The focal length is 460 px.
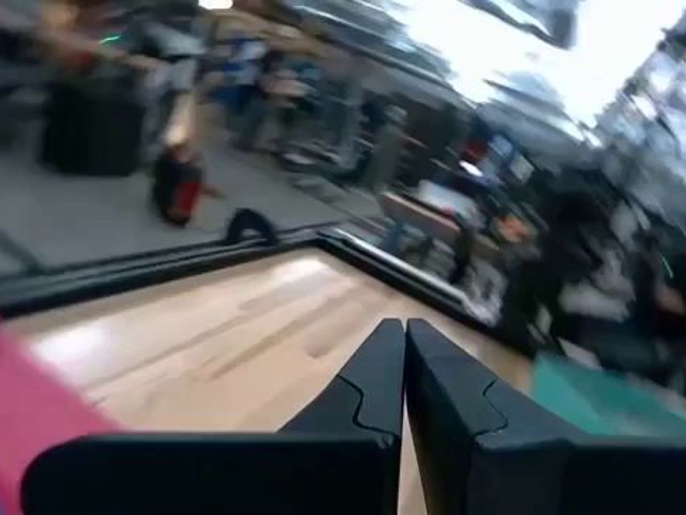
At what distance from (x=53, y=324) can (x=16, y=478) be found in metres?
0.153

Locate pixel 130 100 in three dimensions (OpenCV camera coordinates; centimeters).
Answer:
(-145.8, -107.8, 324.9)

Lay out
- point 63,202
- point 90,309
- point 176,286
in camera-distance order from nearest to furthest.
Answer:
1. point 90,309
2. point 176,286
3. point 63,202

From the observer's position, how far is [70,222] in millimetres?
2503

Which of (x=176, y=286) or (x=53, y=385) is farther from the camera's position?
(x=176, y=286)

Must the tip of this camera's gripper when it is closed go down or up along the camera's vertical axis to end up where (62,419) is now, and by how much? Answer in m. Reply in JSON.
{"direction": "down", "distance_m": 0.061}

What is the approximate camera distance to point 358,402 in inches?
2.59

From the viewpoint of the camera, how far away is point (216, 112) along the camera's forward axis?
4867mm

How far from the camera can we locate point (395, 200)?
1.828 m

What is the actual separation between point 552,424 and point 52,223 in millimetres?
2799

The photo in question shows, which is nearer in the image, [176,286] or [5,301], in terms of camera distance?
[5,301]

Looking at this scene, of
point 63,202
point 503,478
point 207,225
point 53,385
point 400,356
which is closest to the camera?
point 503,478

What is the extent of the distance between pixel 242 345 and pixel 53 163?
3.292 meters

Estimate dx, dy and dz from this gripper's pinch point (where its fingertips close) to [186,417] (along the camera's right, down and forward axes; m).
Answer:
(-0.129, 0.096, 0.231)

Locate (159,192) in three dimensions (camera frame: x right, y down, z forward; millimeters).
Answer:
(-1193, -424, 3071)

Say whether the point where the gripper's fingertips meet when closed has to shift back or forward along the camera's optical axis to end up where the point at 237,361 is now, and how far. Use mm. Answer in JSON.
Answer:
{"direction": "forward", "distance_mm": 316}

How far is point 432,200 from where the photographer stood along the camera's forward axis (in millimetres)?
1993

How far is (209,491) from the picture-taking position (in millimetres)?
35

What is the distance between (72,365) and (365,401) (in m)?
0.347

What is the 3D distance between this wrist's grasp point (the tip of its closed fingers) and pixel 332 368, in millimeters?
379

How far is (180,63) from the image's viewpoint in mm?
3821

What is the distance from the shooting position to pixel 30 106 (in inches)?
126.58

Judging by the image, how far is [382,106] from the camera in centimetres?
463.5

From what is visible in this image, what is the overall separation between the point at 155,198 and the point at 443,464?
10.807ft

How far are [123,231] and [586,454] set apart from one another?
2.914 metres

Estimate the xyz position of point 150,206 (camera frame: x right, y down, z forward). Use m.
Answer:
(-1.274, -0.337, 3.135)

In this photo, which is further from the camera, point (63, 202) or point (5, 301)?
point (63, 202)
